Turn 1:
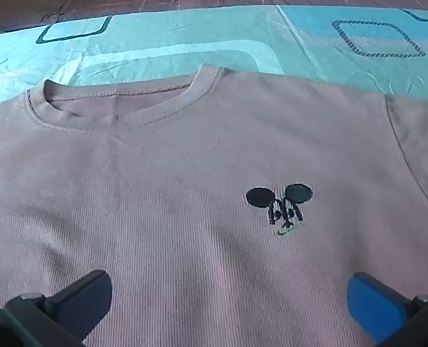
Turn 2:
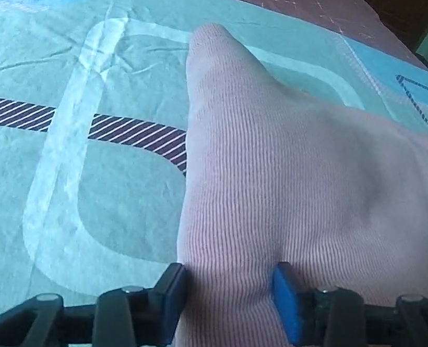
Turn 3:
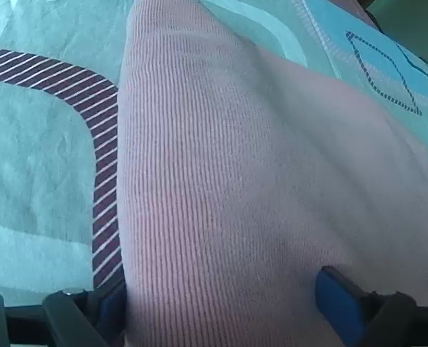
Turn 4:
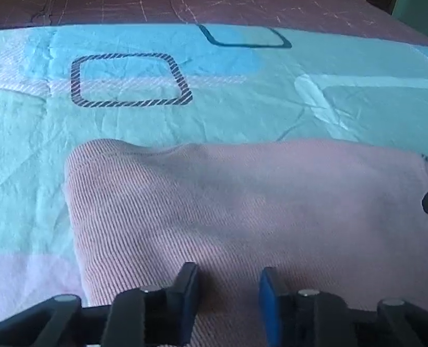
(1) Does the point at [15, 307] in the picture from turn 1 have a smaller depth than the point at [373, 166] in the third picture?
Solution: Yep
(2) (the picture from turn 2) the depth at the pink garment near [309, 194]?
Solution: 17.1 cm
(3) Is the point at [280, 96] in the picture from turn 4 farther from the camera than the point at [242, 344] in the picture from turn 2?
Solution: Yep
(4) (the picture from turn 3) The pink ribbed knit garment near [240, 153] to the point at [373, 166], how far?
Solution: 10.8 cm
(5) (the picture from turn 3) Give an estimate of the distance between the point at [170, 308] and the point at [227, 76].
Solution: 11.1 cm
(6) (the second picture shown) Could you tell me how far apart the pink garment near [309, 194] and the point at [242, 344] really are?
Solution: 7.4 cm
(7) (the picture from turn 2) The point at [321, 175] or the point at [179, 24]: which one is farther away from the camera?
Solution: The point at [179, 24]
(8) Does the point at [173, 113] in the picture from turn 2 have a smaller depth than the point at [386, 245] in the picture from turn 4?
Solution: Nope
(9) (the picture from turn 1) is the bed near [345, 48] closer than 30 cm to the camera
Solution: Nope
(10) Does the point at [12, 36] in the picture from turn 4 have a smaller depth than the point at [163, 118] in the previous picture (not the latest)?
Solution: Nope
